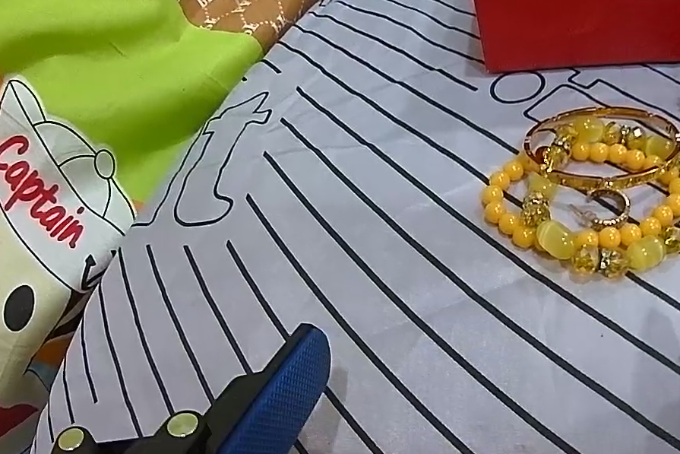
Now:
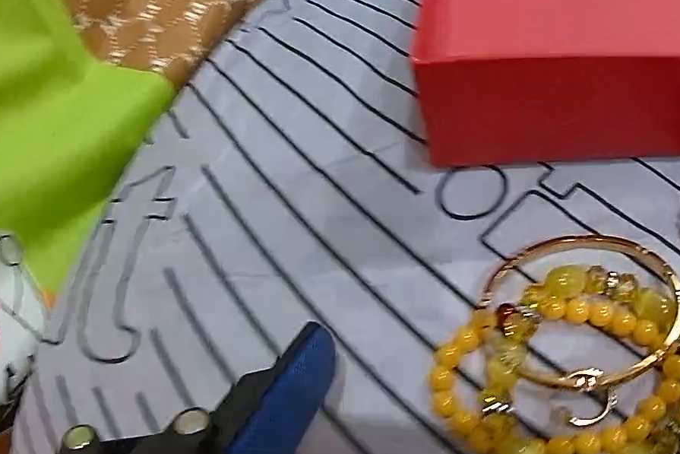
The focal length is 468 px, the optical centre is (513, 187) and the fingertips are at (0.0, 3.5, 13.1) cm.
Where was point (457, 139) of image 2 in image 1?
[504, 46]
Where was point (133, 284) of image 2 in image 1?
[229, 168]
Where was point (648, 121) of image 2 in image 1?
[655, 32]
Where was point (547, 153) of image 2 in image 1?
[575, 59]
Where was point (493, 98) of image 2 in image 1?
[531, 10]
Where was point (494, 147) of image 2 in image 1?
[534, 53]
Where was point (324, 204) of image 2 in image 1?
[401, 100]
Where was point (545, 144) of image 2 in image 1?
[573, 52]
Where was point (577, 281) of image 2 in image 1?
[597, 128]
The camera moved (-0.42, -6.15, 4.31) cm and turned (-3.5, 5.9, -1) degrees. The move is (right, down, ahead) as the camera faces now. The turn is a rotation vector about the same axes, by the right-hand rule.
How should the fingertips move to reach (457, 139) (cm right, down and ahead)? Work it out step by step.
In image 1: (504, 46)
Lens distortion: small
Without the rotation = (504, 46) rotated by (3.5, -5.9, 1) degrees = (458, 12)
Shift in y = 12 - 139 = -127 px
Pixels from centre = 12 - 187 = -175 px
Depth = (focal length · move down - pixels from centre · move ahead) / shift = (468 · (-6.15) - (-175) · 4.31) / (-127) = (-2878.2 - (-754.25)) / (-127) = -2123.95 / (-127) = 16.7 cm
Right of the camera = (x - centre x) · depth / focal length = (457 - 513) · 16.7 / 468 = -2.0 cm
Down from the camera = (y - centre y) · depth / focal length = (139 - 187) · 16.7 / 468 = -1.7 cm
From the fingertips = (right, down, depth) - fingertips = (-2.0, -1.7, 16.7) - (0.0, 3.5, 13.1) = (-2.0, -5.2, 3.6) cm
Between the fingers? no
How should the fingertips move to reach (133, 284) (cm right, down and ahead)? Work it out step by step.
In image 1: (229, 168)
Lens distortion: too large to triangulate
Depth ≈ 13.6 cm
Right of the camera ≈ -15.0 cm
Down from the camera ≈ 3.8 cm
From the fingertips = (right, down, depth) - fingertips = (-15.0, 3.8, 13.6) - (0.0, 3.5, 13.1) = (-15.0, 0.3, 0.5) cm
Between the fingers? no
